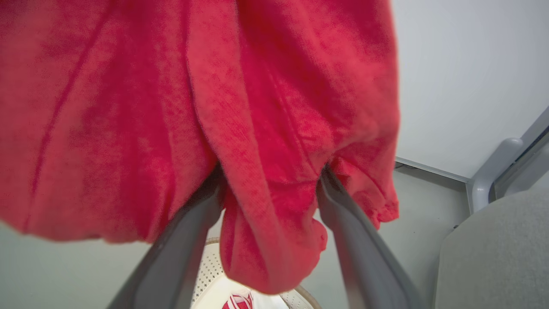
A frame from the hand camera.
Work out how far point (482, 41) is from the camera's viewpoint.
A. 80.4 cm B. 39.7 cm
B
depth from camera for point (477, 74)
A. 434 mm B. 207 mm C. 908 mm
A
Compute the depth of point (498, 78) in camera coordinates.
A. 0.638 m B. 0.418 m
B
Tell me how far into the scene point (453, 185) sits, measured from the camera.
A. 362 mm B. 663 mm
B
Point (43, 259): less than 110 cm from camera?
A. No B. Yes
B
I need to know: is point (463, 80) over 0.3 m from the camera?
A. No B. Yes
B
